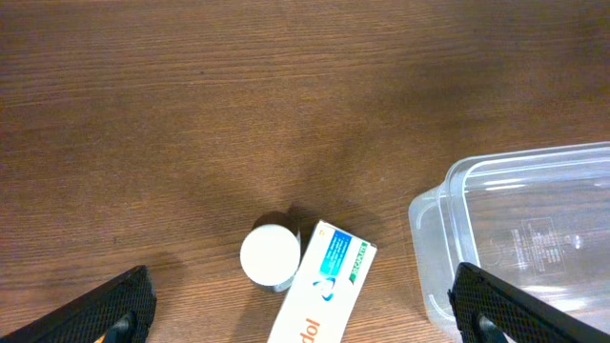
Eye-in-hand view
Where do I need to move, side to side and up and down, to be pointing at the white box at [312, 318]? Tell me briefly.
I'd say 0.005m right and 0.119m down.
Measure the sideways offset of the white cap from the jaws. Tell me briefly.
0.017m left.
Suppose you drive the end effector forward by 0.09m. Would you still come up short of the white cap? (yes/no)
No.
